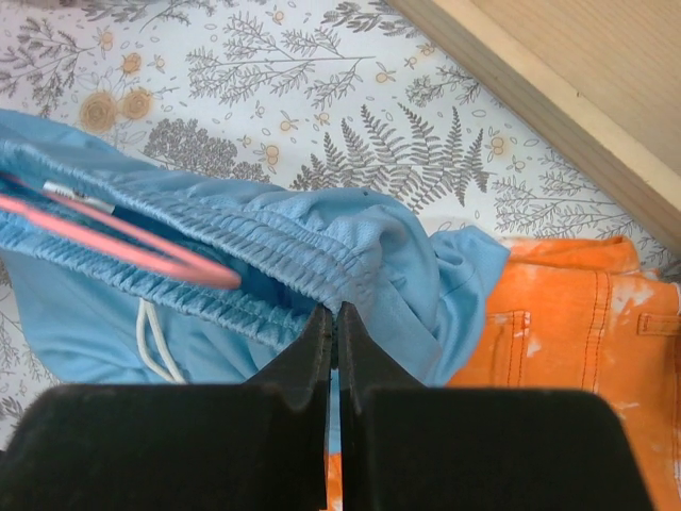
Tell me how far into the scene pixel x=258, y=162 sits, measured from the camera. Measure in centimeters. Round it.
~36 centimeters
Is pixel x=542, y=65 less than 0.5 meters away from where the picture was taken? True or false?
true
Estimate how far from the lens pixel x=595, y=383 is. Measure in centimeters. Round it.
~27 centimeters
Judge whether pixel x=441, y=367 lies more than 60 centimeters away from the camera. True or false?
false
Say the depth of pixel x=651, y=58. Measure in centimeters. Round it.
~30 centimeters
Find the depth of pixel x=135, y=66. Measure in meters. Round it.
~0.38 meters
